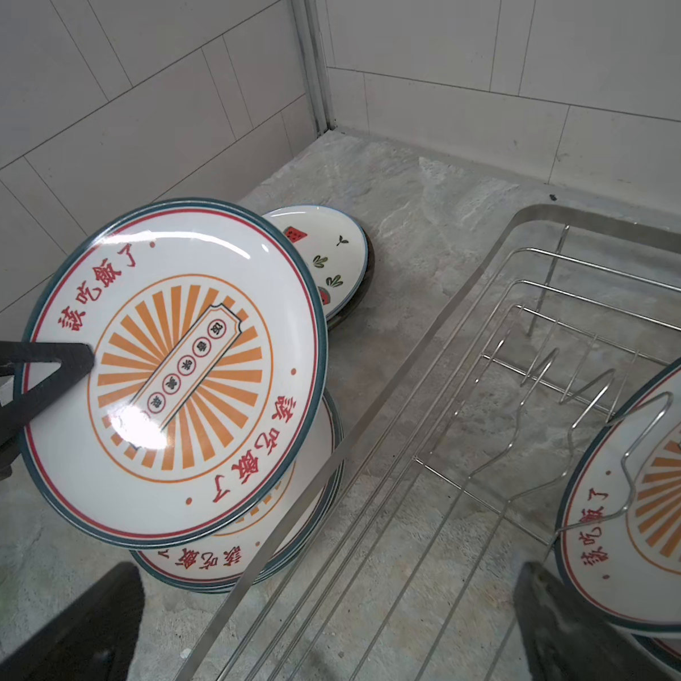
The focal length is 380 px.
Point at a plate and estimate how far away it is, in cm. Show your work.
Location: (169, 441)
Edges: (170, 546), (179, 200)
Size in pixels = sqrt((179 - 170)**2 + (546 - 200)**2) = 346 px
Physical size ~ 17.9 cm
Depth = focal length * physical size / size in pixels = 380 * 17.9 / 346 = 19.7 cm
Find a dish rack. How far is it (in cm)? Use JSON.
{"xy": [559, 327], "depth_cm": 35.9}
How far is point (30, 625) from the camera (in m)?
0.324
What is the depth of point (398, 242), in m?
0.472
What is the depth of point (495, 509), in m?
0.288
